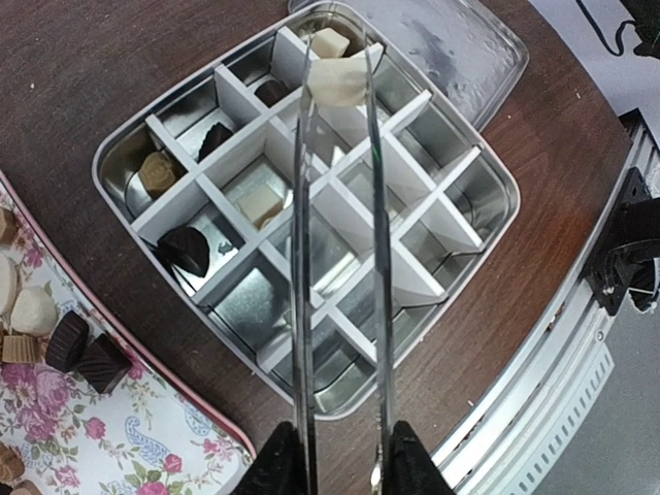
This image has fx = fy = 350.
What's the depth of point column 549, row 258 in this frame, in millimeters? 267
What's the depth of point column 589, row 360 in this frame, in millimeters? 267
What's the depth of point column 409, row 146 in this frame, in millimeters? 232
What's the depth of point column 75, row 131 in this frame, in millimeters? 183
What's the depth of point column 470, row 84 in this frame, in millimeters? 262
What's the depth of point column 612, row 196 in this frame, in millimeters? 305
